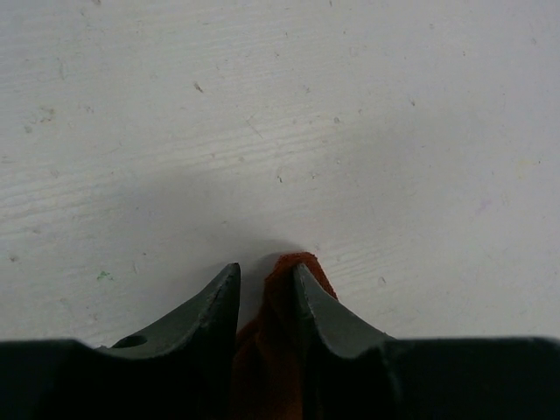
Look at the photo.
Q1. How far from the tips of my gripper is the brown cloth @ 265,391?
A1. ~6.0cm

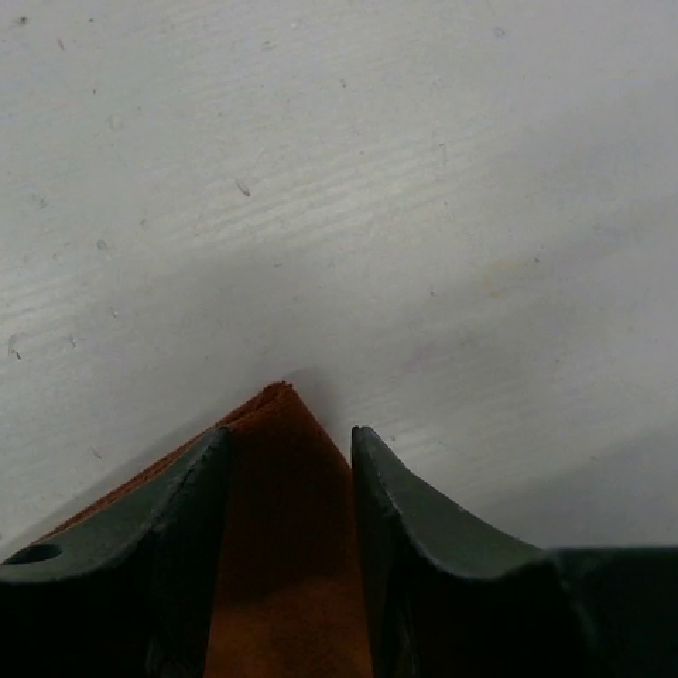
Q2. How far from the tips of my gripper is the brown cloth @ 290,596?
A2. ~5.7cm

